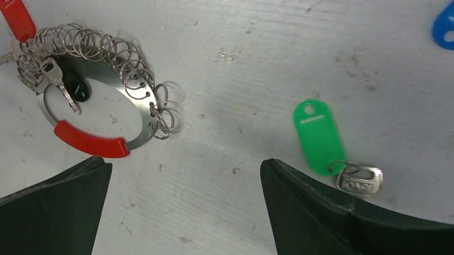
Operator: What would the green plastic-capped key at (313, 118) measure tip to tip? A rough figure will do.
Robot: 5 cm
Operator: What would you say the width of the green plastic-capped key at (313, 118) is? A rough figure will do.
Robot: 2 cm
